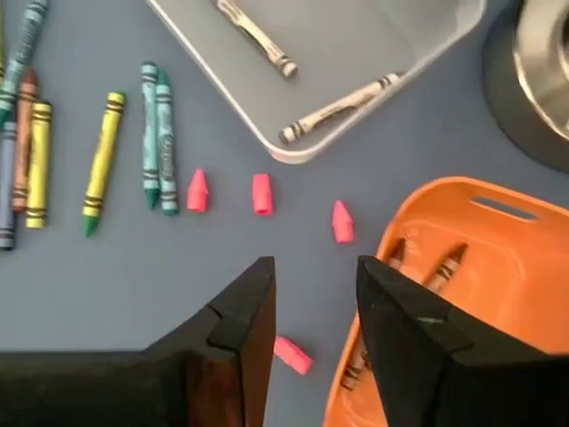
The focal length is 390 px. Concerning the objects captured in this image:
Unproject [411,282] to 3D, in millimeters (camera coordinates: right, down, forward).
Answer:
(28, 16, 87)

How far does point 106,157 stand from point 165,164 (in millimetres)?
37

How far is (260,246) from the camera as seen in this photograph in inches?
9.23

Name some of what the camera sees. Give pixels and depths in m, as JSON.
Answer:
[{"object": "orange tray", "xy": [519, 267], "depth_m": 0.225}]

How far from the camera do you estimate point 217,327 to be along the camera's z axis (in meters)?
0.066

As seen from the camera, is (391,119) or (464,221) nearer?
(464,221)

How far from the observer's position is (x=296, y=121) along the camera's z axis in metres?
0.238

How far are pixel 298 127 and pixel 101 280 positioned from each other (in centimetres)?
15.1

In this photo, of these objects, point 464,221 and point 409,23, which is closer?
point 464,221

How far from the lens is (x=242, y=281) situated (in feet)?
0.284

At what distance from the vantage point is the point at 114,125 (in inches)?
9.27

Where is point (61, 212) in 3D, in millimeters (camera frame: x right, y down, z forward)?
(-138, 0, 237)

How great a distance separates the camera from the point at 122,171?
0.239 metres

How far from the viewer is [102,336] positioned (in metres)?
0.232

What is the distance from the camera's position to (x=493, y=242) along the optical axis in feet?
0.741

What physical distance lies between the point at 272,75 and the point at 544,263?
191 millimetres

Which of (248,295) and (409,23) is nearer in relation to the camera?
(248,295)

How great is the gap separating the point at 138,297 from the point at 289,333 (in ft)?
0.308
